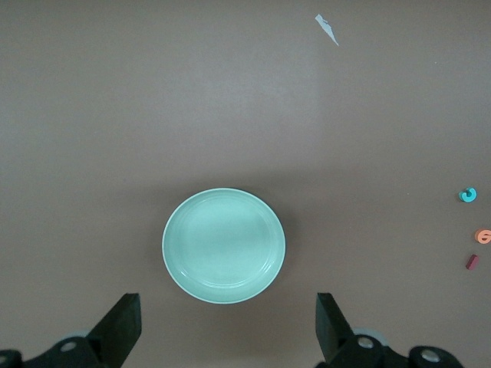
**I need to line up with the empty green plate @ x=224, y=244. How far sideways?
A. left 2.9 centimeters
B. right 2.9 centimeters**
A.

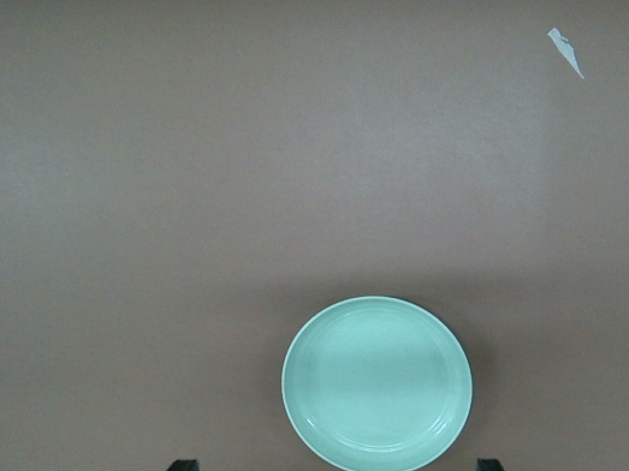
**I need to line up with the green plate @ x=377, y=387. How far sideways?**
right 1.9 centimeters

